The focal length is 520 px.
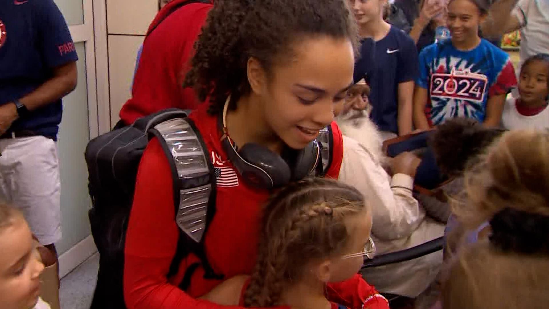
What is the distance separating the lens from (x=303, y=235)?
3.25 ft

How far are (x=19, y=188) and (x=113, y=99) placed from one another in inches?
36.4

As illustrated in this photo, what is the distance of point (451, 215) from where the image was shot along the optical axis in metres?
1.60

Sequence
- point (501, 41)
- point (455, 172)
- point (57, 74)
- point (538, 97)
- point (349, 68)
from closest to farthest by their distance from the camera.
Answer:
point (349, 68) → point (455, 172) → point (57, 74) → point (538, 97) → point (501, 41)

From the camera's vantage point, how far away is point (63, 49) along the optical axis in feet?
6.25

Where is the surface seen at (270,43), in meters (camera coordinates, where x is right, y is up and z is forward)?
(-0.01, 0.19, 0.89)

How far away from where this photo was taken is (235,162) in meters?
0.96

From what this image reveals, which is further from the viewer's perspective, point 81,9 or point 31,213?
point 81,9

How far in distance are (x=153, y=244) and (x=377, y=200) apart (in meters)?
0.82

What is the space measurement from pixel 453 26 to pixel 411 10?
0.83m

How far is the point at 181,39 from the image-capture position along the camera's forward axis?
4.42 feet

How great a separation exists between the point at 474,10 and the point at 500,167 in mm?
1702

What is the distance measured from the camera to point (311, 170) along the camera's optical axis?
107 cm

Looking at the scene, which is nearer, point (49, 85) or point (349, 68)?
point (349, 68)

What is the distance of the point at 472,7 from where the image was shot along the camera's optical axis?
2311mm

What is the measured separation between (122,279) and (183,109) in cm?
46

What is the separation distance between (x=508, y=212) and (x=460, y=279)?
0.12 m

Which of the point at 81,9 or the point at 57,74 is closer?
the point at 57,74

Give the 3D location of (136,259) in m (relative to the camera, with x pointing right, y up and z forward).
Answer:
(-0.25, -0.19, 0.96)

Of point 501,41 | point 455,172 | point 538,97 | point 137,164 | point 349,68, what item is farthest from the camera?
point 501,41

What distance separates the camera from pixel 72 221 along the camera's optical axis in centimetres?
266

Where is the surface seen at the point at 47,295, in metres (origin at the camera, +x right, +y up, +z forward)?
(-0.74, -0.46, 1.68)

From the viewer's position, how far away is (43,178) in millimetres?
2010
